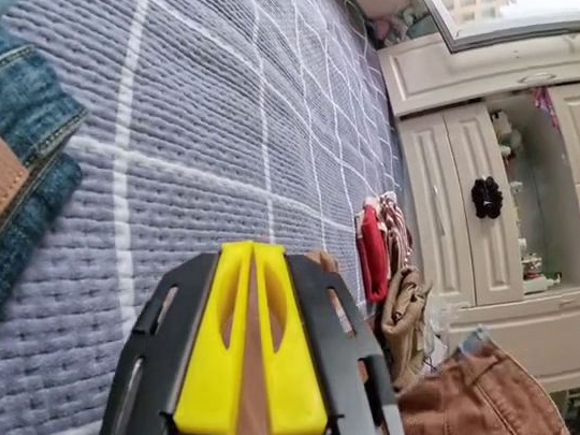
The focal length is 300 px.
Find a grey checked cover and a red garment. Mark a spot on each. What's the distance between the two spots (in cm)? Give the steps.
Grey checked cover: pixel (229, 88), depth ≈ 50.3 cm
Red garment: pixel (372, 249), depth ≈ 112.6 cm
Gap across the image ≈ 58.1 cm
Depth gap = 112.6 - 50.3 = 62.3 cm
Distance = √(gap across the image² + depth gap²) = √(58.1² + 62.3²) = 85.2 cm
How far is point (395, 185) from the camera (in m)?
2.23
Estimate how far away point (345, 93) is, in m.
1.33
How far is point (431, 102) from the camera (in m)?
2.15
